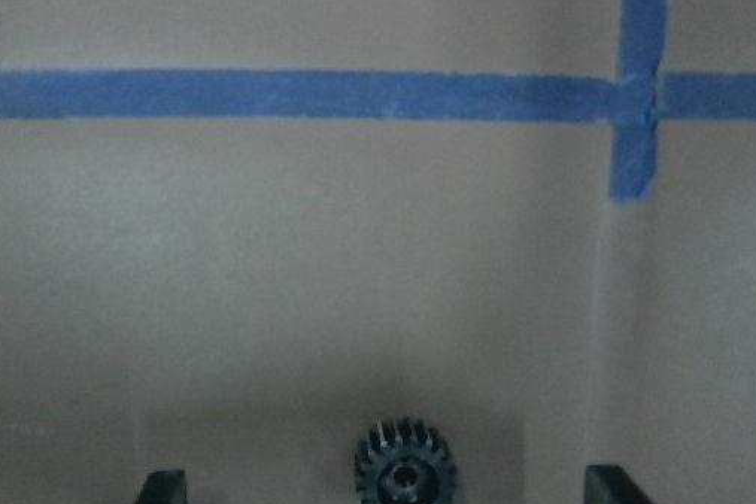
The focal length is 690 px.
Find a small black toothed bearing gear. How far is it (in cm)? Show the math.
Location: (404, 467)
Endpoints: (357, 480), (456, 467)
Apparent size = sqrt((456 - 357)**2 + (480 - 467)**2) = 100 px
Real size ~ 2.2 cm
Distance from the camera = focal length * real size / apparent size = 690 * 2.2 / 100 = 15.2 cm
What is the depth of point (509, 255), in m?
0.15
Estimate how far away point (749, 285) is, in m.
0.15
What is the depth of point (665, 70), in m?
0.15
